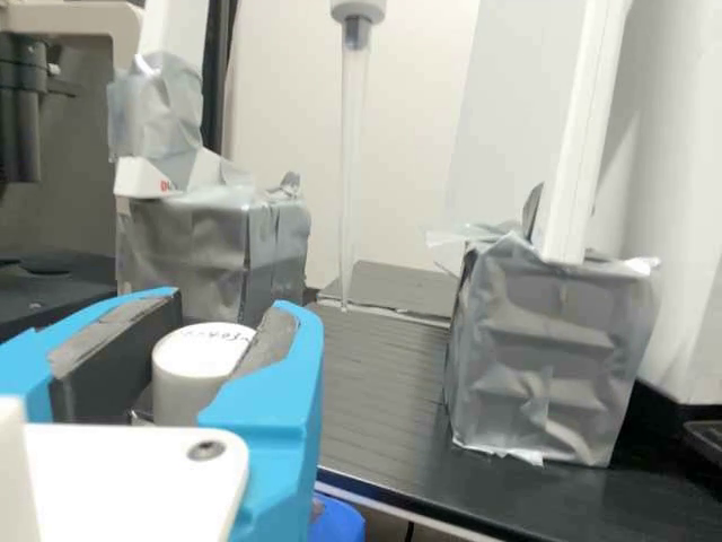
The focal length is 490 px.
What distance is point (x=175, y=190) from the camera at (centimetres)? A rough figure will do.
The camera is 34 centimetres from point (x=175, y=190).
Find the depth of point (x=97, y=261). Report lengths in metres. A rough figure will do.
Somewhere near 0.49 metres.
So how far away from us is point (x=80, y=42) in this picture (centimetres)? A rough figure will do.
Its depth is about 37 centimetres.
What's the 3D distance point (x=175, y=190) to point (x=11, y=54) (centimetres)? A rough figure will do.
Approximately 18 centimetres.
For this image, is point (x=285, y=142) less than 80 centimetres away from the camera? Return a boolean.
false
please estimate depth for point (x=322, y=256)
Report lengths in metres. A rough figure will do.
Somewhere near 1.13 metres.
